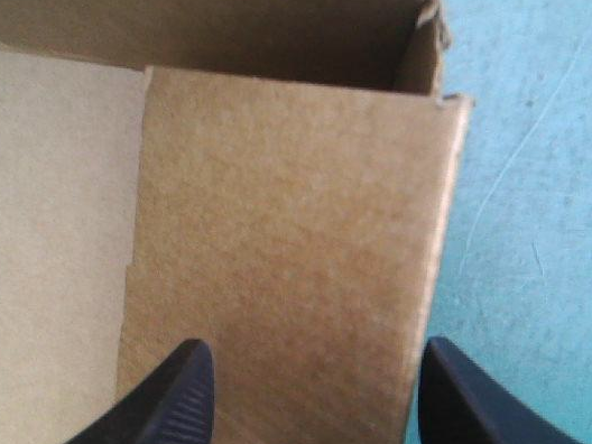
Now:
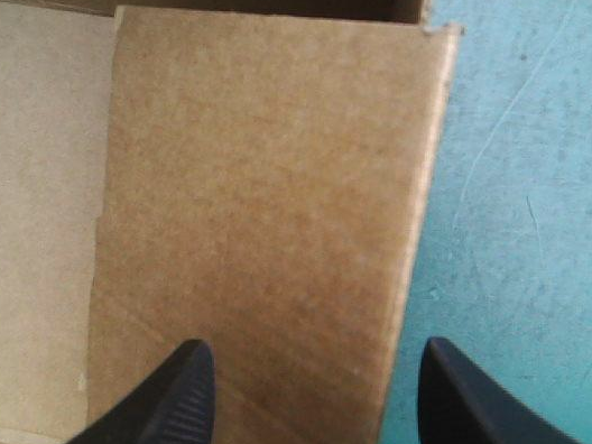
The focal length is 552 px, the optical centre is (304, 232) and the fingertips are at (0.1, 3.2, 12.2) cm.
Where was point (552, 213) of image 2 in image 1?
[558, 259]
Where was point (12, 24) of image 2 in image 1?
[26, 74]
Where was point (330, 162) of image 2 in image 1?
[347, 224]
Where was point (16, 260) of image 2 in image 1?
[28, 306]
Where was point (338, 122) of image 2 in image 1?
[354, 187]
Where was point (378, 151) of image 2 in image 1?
[393, 216]
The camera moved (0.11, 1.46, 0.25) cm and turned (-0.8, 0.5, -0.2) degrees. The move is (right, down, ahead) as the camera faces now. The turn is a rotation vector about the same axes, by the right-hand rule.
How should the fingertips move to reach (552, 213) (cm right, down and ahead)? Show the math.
Same point in image 1: (558, 259)
Lens distortion: small
Without the rotation = (558, 259) rotated by (0.8, -0.5, 0.2) degrees = (552, 252)
Disparity in y = 252 − 213 = 39 px
Pixels from centre = 252 − 232 = 20 px
Depth = (focal length × move down − pixels from centre × move ahead) / disparity = (552 × 1.46 − 20 × 0.25) / 39 = (805.92 − 5) / 39 = 800.92 / 39 = 20.5 cm
Right of the camera = (x − centre x) × depth / focal length = (552 − 304) × 20.5 / 552 = 9.2 cm
Down from the camera = (y − centre y) × depth / focal length = (213 − 232) × 20.5 / 552 = -0.7 cm
Offset = (right, down, depth) − fingertips = (9.2, -0.7, 20.5) − (0.1, 3.2, 12.2) = (9.1, -3.9, 8.3) cm
Between the fingers? no
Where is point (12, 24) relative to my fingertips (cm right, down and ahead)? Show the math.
Same point in image 1: (26, 74)
Lens distortion: small
Without the rotation = (26, 74) rotated by (0.8, -0.5, 0.2) degrees = (19, 64)
Disparity in y = 64 − 24 = 40 px
Pixels from centre = 64 − 232 = -168 px
Depth = (focal length × move down − pixels from centre × move ahead) / disparity = (552 × 1.46 − (-168) × 0.25) / 40 = (805.92 − (-42)) / 40 = 847.92 / 40 = 21.2 cm
Right of the camera = (x − centre x) × depth / focal length = (12 − 304) × 21.2 / 552 = -11.2 cm
Down from the camera = (y − centre y) × depth / focal length = (24 − 232) × 21.2 / 552 = -8.0 cm
Offset = (right, down, depth) − fingertips = (-11.2, -8.0, 21.2) − (0.1, 3.2, 12.2) = (-11.3, -11.2, 9.0) cm
Between the fingers? no
